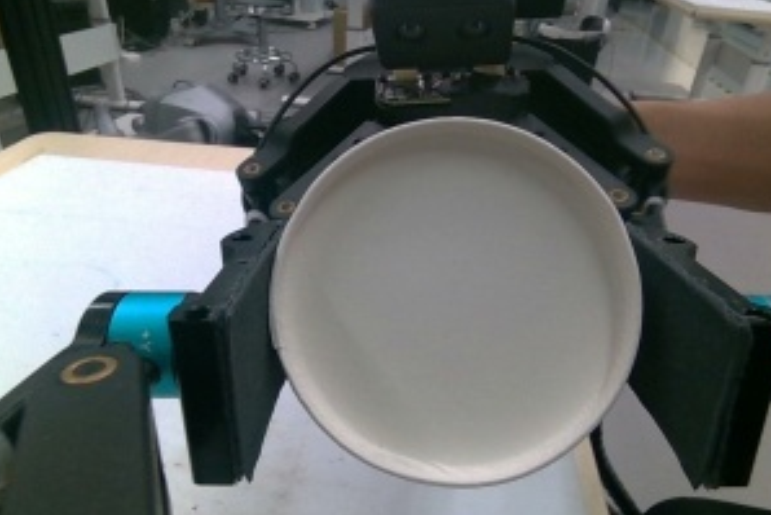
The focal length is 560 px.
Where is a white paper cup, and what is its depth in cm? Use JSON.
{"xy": [456, 283], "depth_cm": 8.3}
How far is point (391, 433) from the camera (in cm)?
8.0
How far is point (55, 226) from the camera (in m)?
0.464
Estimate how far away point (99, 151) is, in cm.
62.3
